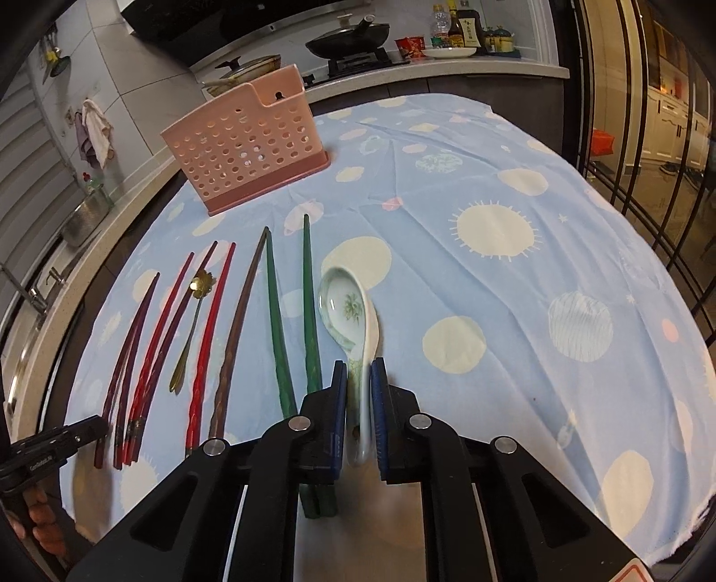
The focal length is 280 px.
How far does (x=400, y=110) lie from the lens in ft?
1.362

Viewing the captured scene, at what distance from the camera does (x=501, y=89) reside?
23.34 inches

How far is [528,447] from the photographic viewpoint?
0.097 metres

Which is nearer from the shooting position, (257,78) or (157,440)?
(157,440)

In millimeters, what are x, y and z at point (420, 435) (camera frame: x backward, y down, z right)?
(-69, 37, 17)

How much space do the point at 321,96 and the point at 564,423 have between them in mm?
865

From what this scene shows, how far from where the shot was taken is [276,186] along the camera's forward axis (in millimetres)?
323

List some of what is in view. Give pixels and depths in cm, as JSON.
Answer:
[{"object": "white ceramic spoon", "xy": [347, 308], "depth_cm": 16.6}]

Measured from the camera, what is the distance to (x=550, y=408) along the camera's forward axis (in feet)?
0.343

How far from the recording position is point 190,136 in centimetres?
24.6

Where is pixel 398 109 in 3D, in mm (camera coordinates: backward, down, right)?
(-424, -358, 73)

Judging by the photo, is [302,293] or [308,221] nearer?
[302,293]

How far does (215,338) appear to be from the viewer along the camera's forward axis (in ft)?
0.626

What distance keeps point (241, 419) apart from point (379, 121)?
471 mm

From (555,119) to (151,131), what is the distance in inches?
57.74

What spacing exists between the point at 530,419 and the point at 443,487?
0.085m

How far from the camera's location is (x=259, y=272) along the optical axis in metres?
0.223

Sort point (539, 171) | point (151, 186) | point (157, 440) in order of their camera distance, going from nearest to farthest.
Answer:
point (157, 440) → point (539, 171) → point (151, 186)
